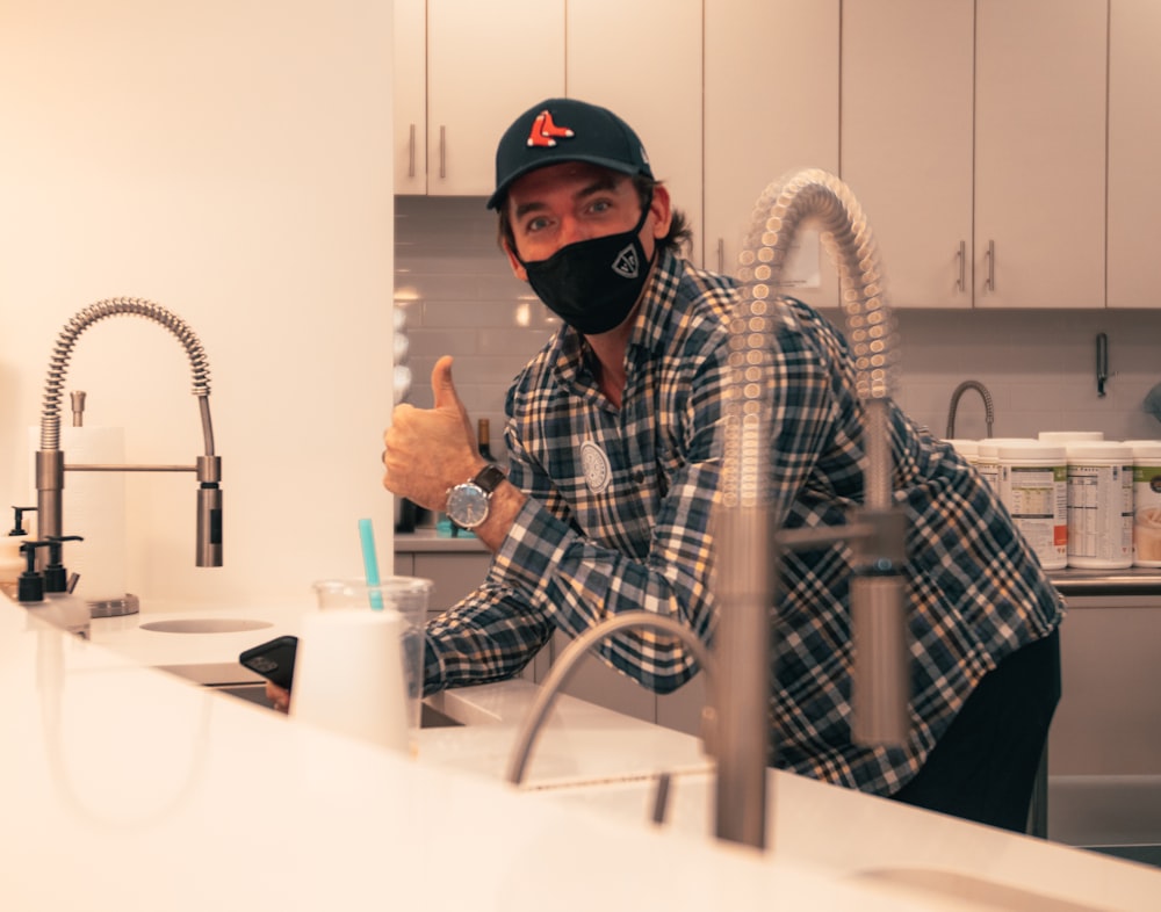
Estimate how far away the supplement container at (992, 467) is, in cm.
312.7
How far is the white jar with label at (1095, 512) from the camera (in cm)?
309.6
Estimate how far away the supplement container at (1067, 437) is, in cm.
320.9
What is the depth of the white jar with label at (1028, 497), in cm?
304.9
